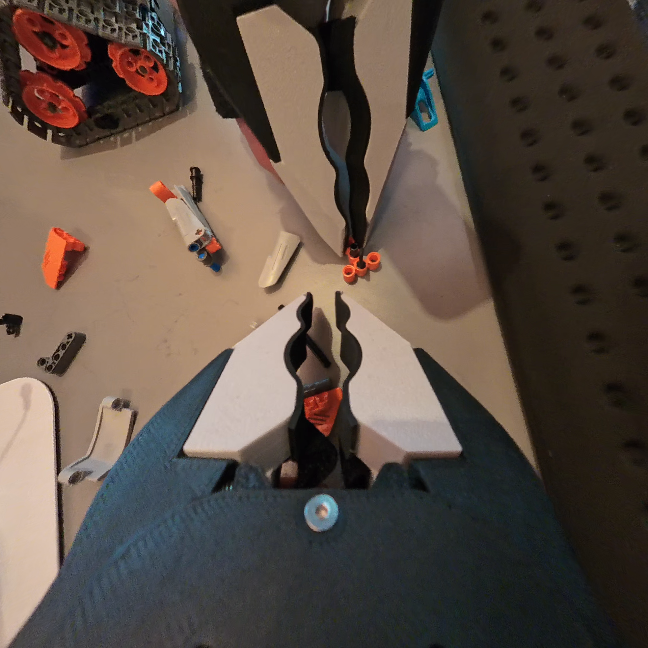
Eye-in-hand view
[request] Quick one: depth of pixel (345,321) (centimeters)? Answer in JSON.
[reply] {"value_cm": 11.6}
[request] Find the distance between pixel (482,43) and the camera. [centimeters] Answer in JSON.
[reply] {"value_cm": 15.7}
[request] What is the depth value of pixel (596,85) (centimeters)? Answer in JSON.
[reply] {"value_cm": 14.0}
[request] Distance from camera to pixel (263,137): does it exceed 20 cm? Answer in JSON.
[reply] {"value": false}
